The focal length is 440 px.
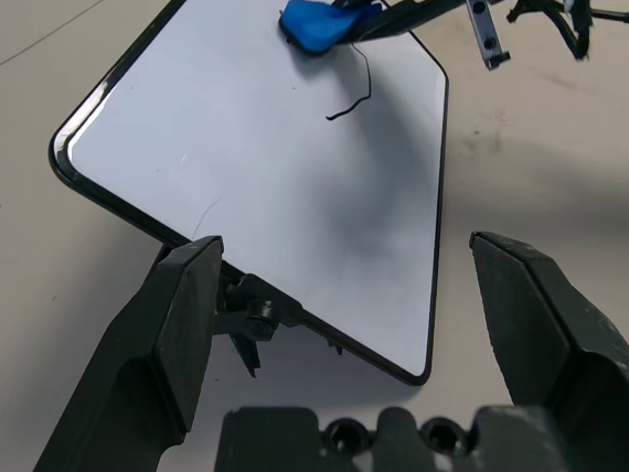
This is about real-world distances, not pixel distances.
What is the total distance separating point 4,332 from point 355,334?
18.8 centimetres

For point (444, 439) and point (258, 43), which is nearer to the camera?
point (444, 439)

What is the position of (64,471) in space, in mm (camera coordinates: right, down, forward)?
(-34, 32, 59)

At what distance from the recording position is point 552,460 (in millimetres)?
54

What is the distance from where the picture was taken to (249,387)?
0.742 feet

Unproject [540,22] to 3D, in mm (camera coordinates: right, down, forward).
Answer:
(250, -237, 475)

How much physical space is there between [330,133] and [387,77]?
105mm

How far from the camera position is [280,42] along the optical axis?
25.3 cm

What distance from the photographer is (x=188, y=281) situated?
98 mm

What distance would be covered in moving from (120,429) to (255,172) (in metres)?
0.147

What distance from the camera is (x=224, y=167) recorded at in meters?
0.194

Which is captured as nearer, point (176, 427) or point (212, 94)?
point (176, 427)

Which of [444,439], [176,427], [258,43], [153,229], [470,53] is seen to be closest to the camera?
[444,439]

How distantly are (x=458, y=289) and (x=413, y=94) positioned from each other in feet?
0.544

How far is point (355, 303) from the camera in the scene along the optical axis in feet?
0.725

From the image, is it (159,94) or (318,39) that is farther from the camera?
(318,39)

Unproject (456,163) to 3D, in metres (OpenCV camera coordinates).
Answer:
(0.112, -0.057, 0.341)

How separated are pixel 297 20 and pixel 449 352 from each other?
21.3cm

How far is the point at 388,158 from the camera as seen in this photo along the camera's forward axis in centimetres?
28.9

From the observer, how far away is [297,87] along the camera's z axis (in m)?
0.249

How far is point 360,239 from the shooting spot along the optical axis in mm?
241

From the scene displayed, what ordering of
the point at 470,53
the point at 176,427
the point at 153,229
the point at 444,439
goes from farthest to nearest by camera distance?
1. the point at 470,53
2. the point at 153,229
3. the point at 176,427
4. the point at 444,439

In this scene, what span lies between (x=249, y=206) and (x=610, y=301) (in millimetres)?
231
